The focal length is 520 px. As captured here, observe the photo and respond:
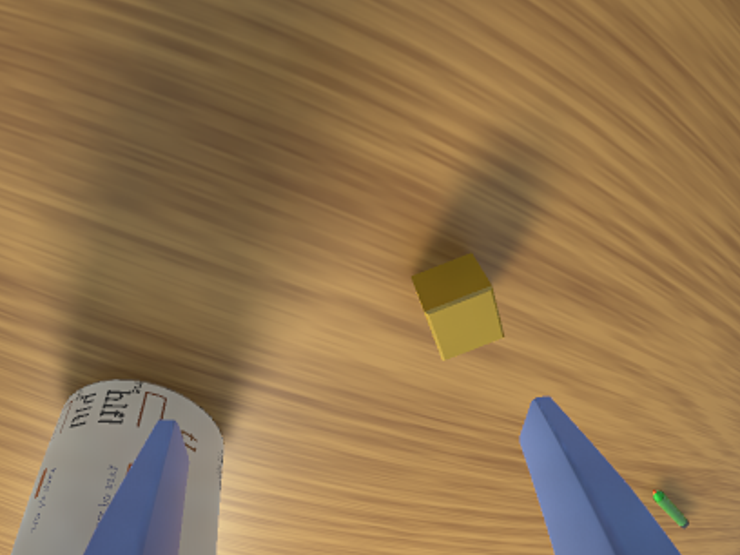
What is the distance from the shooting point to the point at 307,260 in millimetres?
174

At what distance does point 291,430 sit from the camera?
21.7 centimetres

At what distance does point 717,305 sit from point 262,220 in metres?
0.215

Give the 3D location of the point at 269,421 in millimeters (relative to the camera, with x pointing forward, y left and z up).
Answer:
(212, 42, -61)

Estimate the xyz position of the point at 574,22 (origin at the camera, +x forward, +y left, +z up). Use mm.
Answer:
(143, -65, 79)

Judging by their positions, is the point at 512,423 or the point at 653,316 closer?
the point at 653,316

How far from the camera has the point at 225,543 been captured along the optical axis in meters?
0.262

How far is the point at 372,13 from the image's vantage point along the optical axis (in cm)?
13.5

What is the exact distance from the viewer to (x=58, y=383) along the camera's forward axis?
0.186 m

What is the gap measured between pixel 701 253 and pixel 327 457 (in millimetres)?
192

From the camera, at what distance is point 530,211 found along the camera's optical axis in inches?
6.94

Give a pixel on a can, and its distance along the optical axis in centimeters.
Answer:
(89, 483), 14.1 centimeters

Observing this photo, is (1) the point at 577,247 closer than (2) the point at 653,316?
Yes

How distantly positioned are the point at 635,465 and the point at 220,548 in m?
0.254

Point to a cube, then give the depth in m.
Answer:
[459, 305], 0.164 m

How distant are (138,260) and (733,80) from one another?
0.752ft

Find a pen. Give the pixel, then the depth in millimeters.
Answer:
(670, 508), 312 millimeters

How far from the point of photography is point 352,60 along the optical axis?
5.56 inches

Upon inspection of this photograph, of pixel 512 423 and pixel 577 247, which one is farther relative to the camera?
pixel 512 423

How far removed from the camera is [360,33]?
5.41 inches
